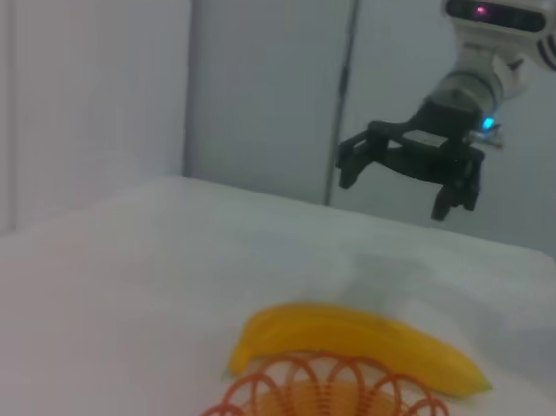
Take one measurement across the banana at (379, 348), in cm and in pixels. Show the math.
True span ≈ 17.2 cm
Endpoints: (240, 335), (468, 357)
Apparent span = sqrt((468 - 240)^2 + (357 - 335)^2) = 229 px
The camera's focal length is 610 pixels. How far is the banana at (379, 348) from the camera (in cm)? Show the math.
Distance = focal length * true span / apparent span = 610 * 17.2 / 229 = 45.8 cm
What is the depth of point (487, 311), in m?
0.604
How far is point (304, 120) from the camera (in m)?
0.896
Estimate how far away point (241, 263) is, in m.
0.638
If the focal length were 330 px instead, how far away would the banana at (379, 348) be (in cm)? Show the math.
Distance = focal length * true span / apparent span = 330 * 17.2 / 229 = 24.8 cm
